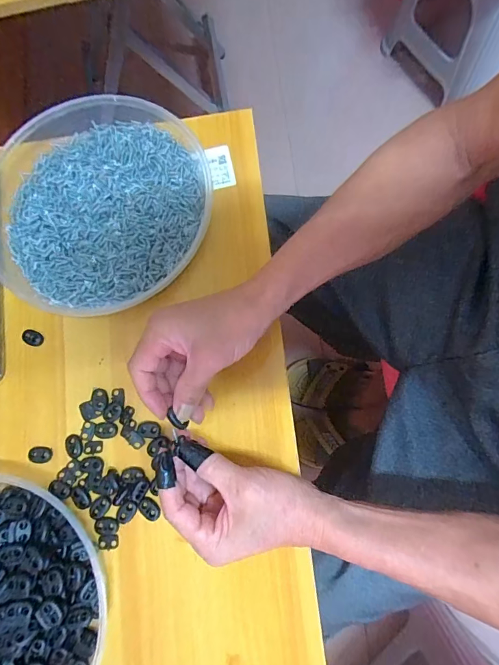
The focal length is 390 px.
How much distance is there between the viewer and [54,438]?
382 millimetres

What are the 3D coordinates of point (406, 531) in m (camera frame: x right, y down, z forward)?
(0.121, 0.153, 0.292)

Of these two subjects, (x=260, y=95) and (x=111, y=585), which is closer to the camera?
(x=111, y=585)

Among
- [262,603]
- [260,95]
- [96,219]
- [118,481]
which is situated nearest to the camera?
[262,603]

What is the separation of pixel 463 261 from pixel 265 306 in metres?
0.266

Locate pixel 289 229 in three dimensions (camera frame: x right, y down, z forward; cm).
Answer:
(5.2, -13.3, 51.6)

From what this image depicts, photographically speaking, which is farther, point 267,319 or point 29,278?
point 29,278

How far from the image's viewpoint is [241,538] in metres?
0.275

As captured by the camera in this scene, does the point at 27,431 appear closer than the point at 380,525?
No

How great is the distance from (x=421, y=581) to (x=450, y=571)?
0.022 metres

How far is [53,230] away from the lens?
0.406 metres

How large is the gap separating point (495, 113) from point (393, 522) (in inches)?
12.56

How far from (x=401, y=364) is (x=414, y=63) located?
89.1 centimetres

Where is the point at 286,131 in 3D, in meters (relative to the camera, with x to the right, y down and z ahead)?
(0.111, -0.594, 1.194)

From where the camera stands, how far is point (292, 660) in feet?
1.051

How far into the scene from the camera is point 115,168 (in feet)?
1.378

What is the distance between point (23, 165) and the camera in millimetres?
452

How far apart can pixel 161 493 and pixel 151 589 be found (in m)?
0.117

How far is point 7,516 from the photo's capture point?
34.4 centimetres

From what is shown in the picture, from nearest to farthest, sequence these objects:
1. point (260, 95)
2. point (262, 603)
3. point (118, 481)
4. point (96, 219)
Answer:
point (262, 603) → point (118, 481) → point (96, 219) → point (260, 95)

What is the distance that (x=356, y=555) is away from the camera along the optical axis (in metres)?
0.285

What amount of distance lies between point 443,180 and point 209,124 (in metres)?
0.258

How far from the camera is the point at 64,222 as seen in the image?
1.344ft
